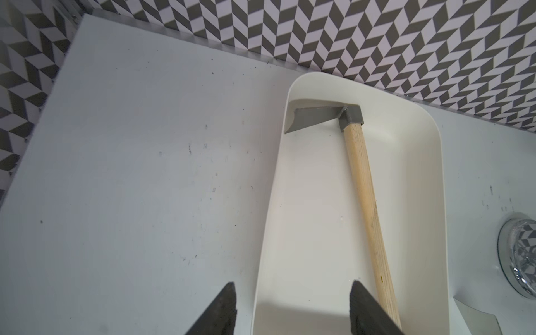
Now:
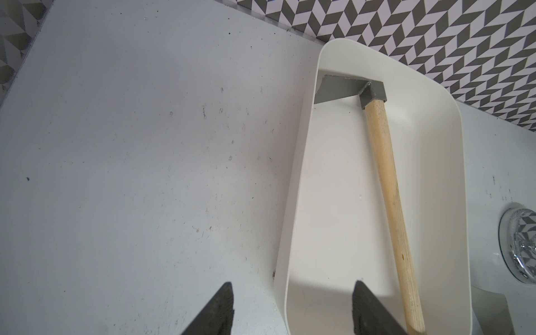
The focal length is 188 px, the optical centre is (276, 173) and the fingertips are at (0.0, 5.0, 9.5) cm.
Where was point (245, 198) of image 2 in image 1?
[228, 226]
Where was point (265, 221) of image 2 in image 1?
[247, 246]
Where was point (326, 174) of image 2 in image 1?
[306, 199]
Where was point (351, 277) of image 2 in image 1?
[331, 298]
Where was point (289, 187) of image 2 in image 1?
[269, 214]
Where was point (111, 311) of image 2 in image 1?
out of view
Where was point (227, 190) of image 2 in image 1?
[211, 220]
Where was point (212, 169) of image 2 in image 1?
[197, 201]
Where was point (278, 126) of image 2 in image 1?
[259, 156]
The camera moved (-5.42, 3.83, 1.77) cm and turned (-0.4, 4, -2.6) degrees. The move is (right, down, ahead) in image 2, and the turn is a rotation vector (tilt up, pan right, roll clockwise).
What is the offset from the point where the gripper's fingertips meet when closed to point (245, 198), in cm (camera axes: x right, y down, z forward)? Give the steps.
Match in image 1: (228, 226)
Lens distortion: small
Corrected for the turn = (228, 226) rotated by (0.4, -4, 2.6) degrees = (211, 223)
Parallax in x = 211 - 245 = -34 px
Pixels from centre = 211 - 276 = -65 px
Depth = (focal length * move right - pixels from centre * move ahead) / parallax = (188 * (-5.42) - (-65) * 1.77) / (-34) = (-1018.96 - (-115.05)) / (-34) = -903.91 / (-34) = 26.6 cm
Right of the camera ~ -4.4 cm
Down from the camera ~ 3.3 cm
From the fingertips = (right, down, depth) - fingertips = (-4.4, 3.3, 26.6) - (0.0, 5.0, 9.5) = (-4.4, -1.7, 17.1) cm
Is that point where the fingertips would close? no
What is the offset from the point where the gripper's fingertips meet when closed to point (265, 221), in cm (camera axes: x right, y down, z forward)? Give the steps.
Match in image 1: (247, 246)
Lens distortion: small
Corrected for the turn = (247, 246) rotated by (0.4, -4, 2.6) degrees = (230, 244)
Parallax in x = 230 - 265 = -35 px
Pixels from centre = 230 - 276 = -46 px
Depth = (focal length * move right - pixels from centre * move ahead) / parallax = (188 * (-5.42) - (-46) * 1.77) / (-35) = (-1018.96 - (-81.42)) / (-35) = -937.54 / (-35) = 26.8 cm
Right of the camera ~ -1.5 cm
Down from the camera ~ 6.4 cm
From the fingertips = (right, down, depth) - fingertips = (-1.5, 6.4, 26.8) - (0.0, 5.0, 9.5) = (-1.5, 1.4, 17.3) cm
Is that point where the fingertips would close? no
